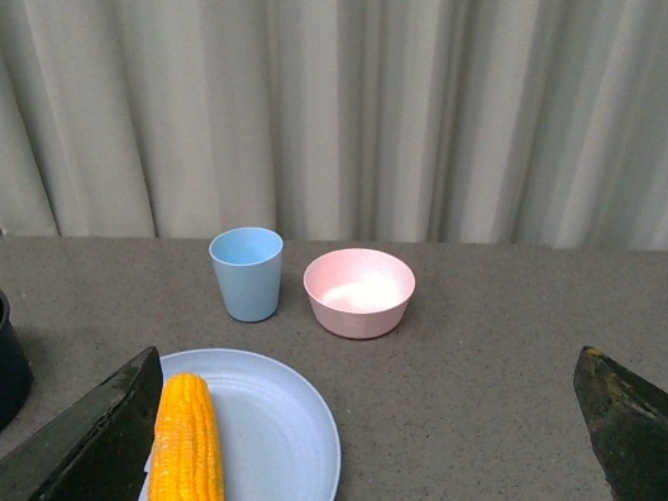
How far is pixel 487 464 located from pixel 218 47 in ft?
1.650

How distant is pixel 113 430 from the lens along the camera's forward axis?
0.078 meters

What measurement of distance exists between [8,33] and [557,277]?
729mm

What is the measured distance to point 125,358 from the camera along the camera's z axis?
0.500 metres

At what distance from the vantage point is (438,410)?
44.6 centimetres

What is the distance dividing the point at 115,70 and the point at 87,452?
0.616m

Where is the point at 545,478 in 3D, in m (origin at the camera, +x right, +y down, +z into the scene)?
(0.162, 0.175, 0.390)

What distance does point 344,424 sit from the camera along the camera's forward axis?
433 millimetres

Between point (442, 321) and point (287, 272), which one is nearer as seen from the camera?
point (442, 321)

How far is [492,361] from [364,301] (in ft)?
0.502

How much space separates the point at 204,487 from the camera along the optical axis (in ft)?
1.069

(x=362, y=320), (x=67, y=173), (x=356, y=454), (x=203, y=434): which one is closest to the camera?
(x=203, y=434)

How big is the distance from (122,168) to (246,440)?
412 millimetres

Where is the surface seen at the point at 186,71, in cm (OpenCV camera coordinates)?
(-17.4, -21.2, 58.6)

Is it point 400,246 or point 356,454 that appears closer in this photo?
point 356,454

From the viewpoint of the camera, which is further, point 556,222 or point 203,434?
point 556,222

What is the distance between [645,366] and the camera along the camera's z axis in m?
0.501

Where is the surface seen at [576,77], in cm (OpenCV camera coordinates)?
(29.7, -21.3, 62.4)

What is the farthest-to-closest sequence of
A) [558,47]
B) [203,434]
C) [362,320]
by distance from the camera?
[558,47] > [362,320] > [203,434]

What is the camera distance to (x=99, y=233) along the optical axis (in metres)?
0.699

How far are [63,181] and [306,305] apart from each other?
1.265 ft

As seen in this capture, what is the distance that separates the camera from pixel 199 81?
23.25 inches

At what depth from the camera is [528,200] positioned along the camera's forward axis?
71.0 cm
